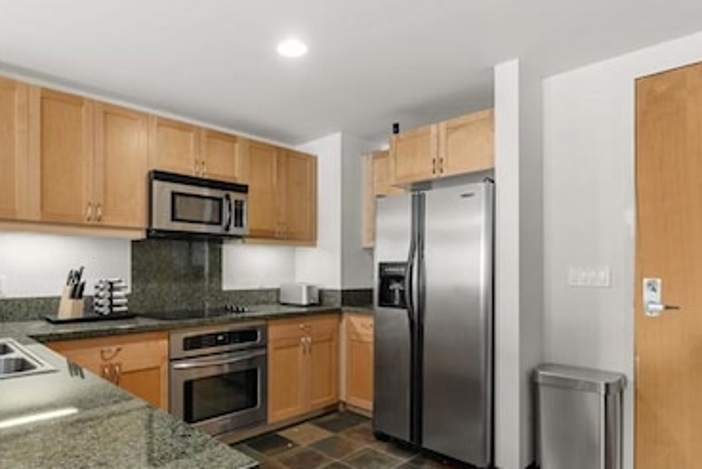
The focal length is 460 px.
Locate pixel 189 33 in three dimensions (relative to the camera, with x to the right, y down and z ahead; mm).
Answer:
(-806, -965, 2308)

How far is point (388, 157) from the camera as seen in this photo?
3672 millimetres

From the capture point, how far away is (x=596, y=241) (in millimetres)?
2719

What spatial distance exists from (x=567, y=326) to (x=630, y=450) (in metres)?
0.71

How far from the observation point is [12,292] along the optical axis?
2568 millimetres

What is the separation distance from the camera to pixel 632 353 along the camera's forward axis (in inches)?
99.9

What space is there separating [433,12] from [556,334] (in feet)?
6.20

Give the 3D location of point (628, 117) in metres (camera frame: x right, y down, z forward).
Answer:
(1.44, -0.59, 2.68)

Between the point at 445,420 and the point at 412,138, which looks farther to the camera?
the point at 412,138

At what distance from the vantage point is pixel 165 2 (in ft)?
6.75

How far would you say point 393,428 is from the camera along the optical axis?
2.99m

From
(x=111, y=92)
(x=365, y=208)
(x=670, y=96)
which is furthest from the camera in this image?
(x=365, y=208)

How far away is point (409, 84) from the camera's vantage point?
3.03 metres

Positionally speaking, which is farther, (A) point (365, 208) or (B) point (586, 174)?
(A) point (365, 208)

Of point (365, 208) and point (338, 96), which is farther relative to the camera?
point (365, 208)

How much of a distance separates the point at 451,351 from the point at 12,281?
2663 millimetres

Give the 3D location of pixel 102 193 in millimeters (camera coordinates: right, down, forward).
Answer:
(-1516, -234, 2693)

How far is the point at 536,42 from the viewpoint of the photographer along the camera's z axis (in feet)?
8.39

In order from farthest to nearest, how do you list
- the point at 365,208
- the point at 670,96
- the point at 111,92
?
the point at 365,208 → the point at 111,92 → the point at 670,96

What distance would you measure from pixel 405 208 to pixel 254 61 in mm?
1255

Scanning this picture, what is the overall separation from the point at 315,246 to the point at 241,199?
91 centimetres

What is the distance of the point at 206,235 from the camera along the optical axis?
3.17m

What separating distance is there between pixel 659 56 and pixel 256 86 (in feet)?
7.16
